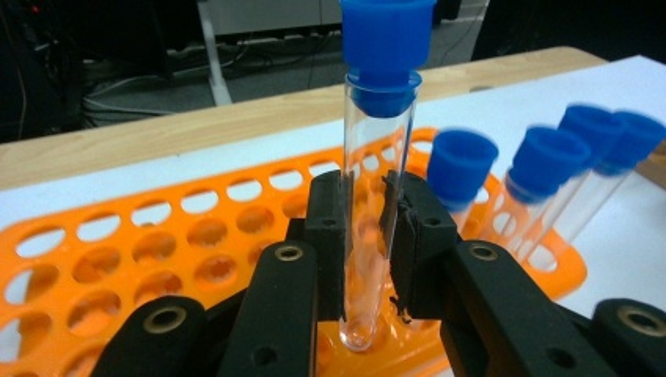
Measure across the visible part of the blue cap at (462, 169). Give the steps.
True size: about 1.5 cm
Edges: (431, 154), (485, 181)
Size in the image = sqrt((485 - 431)^2 + (181 - 154)^2) = 60 px
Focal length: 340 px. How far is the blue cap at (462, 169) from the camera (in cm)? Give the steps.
Distance from the camera = focal length * true size / size in the image = 340 * 1.5 / 60 = 8.5 cm
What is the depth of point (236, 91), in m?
1.60
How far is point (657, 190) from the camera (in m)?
0.26
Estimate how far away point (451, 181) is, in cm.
7.7
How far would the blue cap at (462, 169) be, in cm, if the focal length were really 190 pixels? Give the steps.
Distance from the camera = focal length * true size / size in the image = 190 * 1.5 / 60 = 4.8 cm
